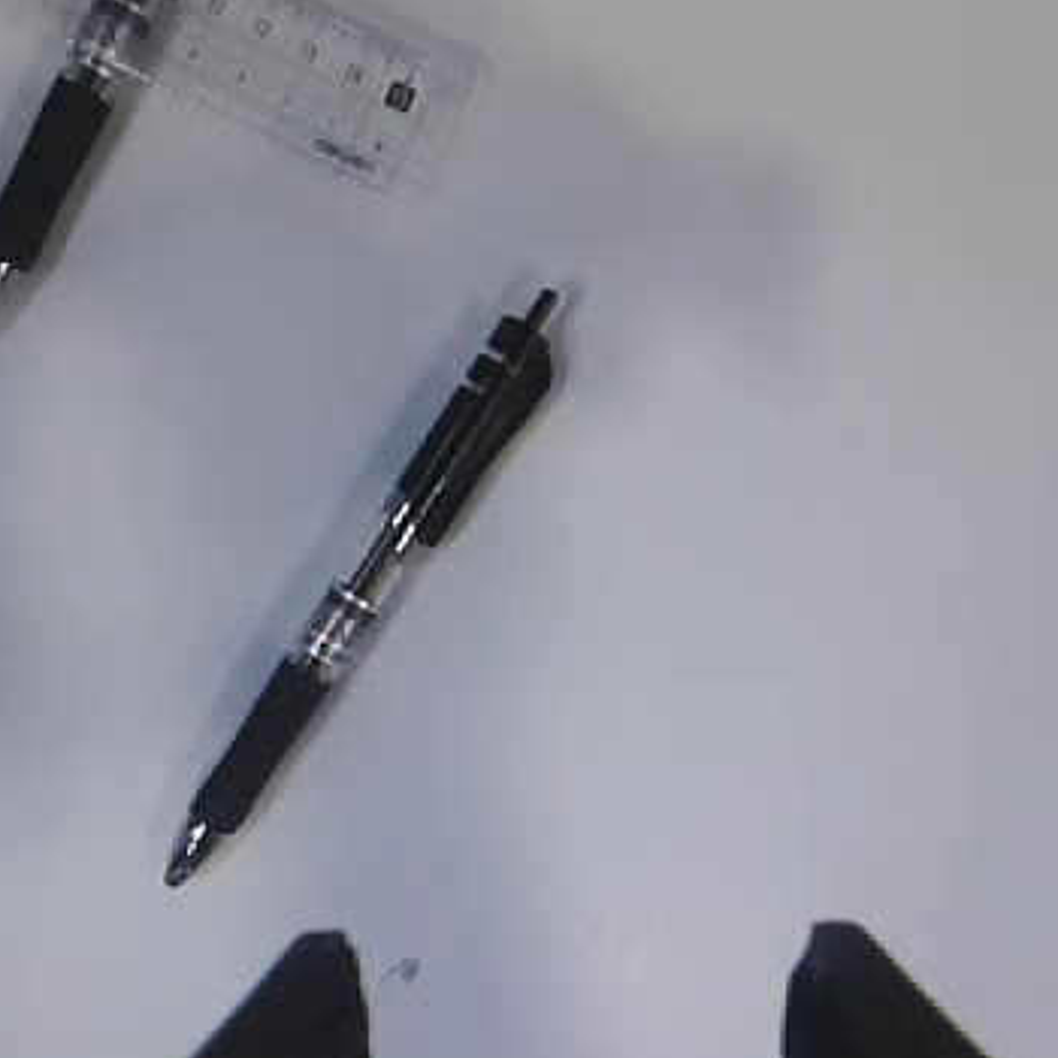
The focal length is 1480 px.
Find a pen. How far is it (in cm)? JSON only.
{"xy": [509, 376], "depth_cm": 30.2}
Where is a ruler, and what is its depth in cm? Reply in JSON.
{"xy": [349, 83], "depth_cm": 29.9}
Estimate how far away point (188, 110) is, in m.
0.305
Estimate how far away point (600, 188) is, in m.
0.309
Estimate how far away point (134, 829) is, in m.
0.320
